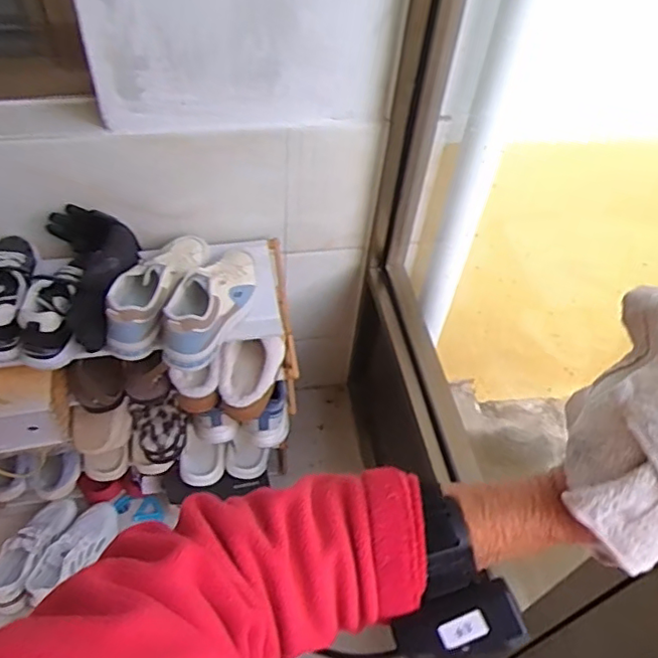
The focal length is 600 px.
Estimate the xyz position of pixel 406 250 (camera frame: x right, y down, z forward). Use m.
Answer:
(0.167, -0.169, 1.287)

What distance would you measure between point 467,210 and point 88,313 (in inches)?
29.22

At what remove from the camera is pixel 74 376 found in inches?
41.85

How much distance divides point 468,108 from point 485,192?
0.174 m

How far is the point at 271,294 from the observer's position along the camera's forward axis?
1.118 m

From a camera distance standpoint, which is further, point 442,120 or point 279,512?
point 442,120

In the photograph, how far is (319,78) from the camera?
1012mm

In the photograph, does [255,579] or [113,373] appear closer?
[255,579]

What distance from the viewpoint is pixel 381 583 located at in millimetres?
321

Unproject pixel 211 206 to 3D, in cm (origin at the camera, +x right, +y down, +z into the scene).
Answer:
(-22.9, -23.8, 116.1)

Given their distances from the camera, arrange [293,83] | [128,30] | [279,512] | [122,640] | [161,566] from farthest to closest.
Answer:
[293,83]
[128,30]
[279,512]
[161,566]
[122,640]

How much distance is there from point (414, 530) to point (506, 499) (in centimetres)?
5.6

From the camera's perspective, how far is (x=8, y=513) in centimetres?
131.2

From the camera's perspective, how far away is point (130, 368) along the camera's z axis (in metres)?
1.106

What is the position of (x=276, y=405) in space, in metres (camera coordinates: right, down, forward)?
(-0.105, 0.154, 1.178)

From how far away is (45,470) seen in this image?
1200mm

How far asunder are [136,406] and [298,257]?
46.1 centimetres

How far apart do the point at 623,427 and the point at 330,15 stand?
84.2 centimetres

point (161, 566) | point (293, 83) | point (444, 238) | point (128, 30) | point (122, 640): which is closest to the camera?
point (122, 640)

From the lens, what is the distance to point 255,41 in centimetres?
94.6

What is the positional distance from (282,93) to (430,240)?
48.5 cm

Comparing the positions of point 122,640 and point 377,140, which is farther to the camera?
point 377,140

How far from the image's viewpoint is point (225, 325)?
104.2cm
